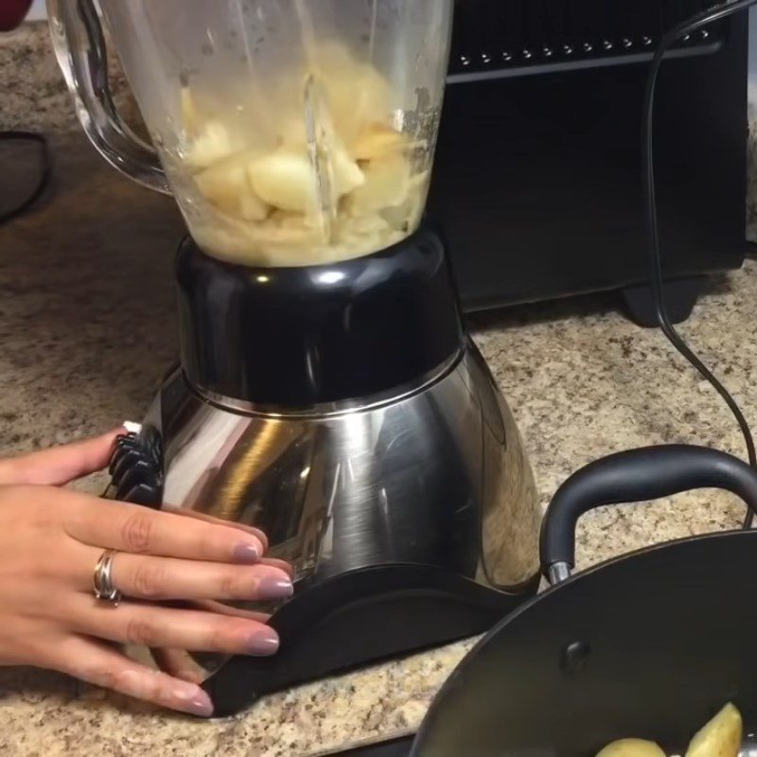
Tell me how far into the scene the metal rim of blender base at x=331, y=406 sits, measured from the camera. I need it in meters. 0.607 m.
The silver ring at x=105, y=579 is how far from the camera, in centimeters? 62.2 cm.
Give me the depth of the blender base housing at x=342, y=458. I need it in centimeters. 60.4 cm.
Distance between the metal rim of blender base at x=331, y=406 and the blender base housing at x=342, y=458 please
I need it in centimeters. 2.2 cm.
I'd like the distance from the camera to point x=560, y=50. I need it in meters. 0.783 m.
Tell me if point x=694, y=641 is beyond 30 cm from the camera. Yes.
